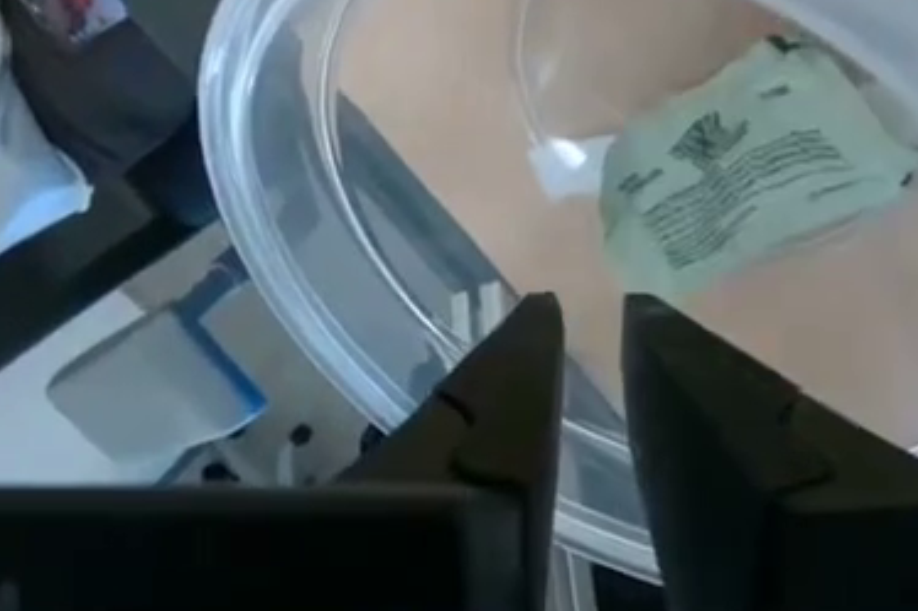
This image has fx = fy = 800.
Give the along-axis distance from the fingertip plane to the green packet at <764, 155>. Report lengths in centimetres. Digits only.
Answer: 2.2
teleop check: sideways distance from claw to the green packet at <764, 155> in centimetres?
Answer: 2.9 to the right
